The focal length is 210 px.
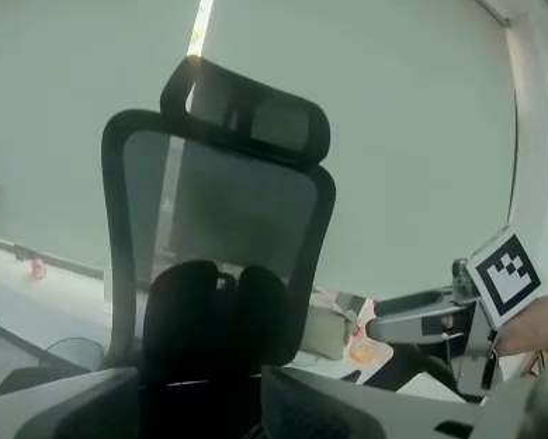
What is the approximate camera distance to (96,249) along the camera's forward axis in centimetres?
68.3

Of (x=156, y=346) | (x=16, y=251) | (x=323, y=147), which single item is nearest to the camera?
(x=156, y=346)

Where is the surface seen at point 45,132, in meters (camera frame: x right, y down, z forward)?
(-0.925, -0.456, 0.580)

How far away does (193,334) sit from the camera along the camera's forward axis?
1.147 feet

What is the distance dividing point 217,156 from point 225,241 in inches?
7.15

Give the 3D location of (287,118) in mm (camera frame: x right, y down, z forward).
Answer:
(37, -226, 491)

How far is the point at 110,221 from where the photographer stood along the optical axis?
0.281 meters

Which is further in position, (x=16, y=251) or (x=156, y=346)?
(x=16, y=251)

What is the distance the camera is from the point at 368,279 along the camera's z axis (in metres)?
0.900

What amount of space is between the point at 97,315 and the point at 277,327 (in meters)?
0.693

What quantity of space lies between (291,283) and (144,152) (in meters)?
0.435

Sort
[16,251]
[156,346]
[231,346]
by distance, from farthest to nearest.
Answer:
[16,251] > [231,346] > [156,346]

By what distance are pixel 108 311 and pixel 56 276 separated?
0.387m

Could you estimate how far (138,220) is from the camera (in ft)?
1.059

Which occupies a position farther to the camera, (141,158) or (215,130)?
(215,130)

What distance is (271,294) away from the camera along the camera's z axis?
0.470 metres

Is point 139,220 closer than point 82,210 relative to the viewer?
Yes

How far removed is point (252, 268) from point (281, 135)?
0.998 ft

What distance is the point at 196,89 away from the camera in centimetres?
35.3

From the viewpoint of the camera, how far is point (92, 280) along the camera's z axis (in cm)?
70.9

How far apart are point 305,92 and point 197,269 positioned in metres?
0.723

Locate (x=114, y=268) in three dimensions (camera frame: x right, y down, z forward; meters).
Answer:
(-0.254, 0.071, 0.272)

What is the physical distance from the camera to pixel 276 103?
482 millimetres
